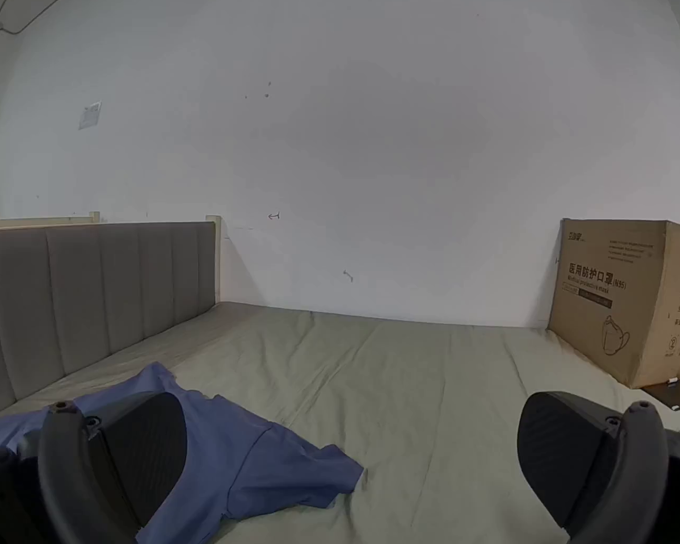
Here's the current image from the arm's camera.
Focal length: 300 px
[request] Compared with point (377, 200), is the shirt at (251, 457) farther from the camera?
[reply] No.
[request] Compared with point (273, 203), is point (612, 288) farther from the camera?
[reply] No.
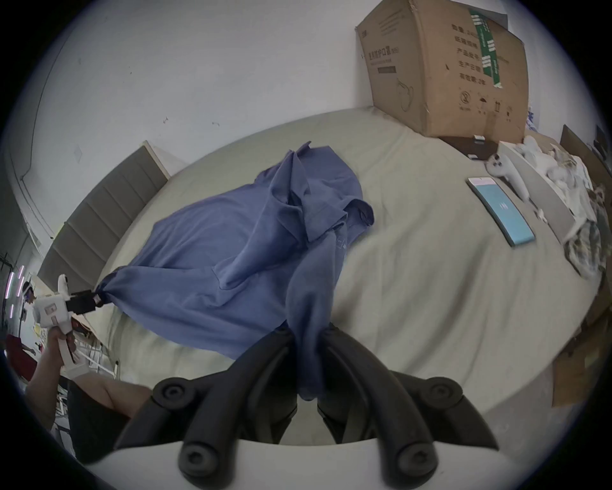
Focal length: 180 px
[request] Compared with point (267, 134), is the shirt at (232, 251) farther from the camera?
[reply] No.
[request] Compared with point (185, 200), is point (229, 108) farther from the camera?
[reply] Yes.
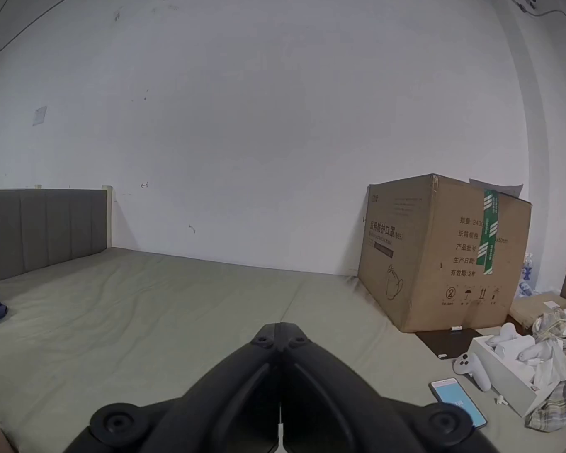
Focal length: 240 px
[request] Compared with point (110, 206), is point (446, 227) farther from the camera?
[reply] No.
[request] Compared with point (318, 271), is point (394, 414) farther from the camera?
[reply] No.
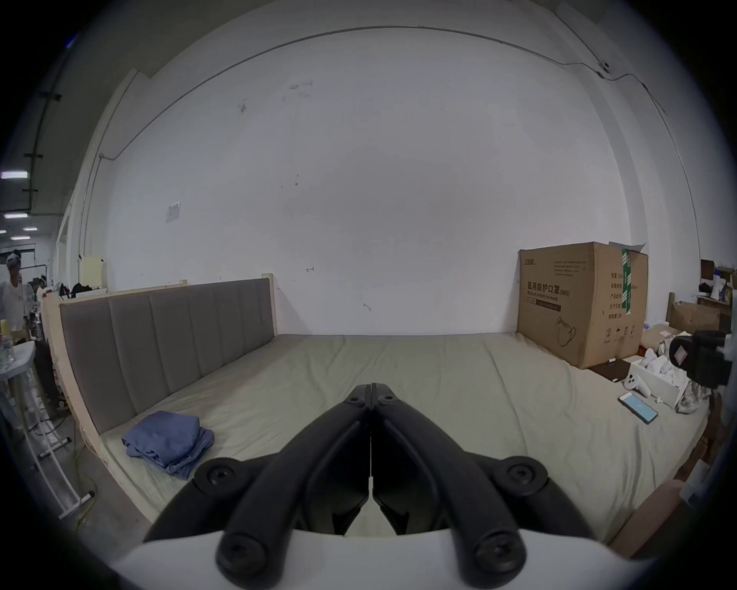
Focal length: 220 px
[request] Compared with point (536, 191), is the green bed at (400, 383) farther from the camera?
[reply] No.
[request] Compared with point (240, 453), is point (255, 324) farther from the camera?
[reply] Yes.
